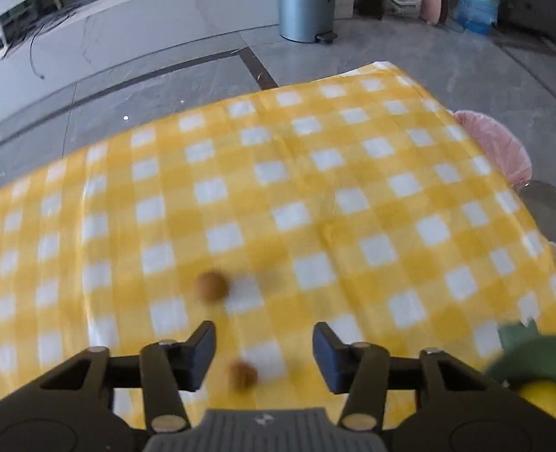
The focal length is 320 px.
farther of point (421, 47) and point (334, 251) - Point (421, 47).
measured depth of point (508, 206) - 12 inches.
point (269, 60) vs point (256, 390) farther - Point (269, 60).
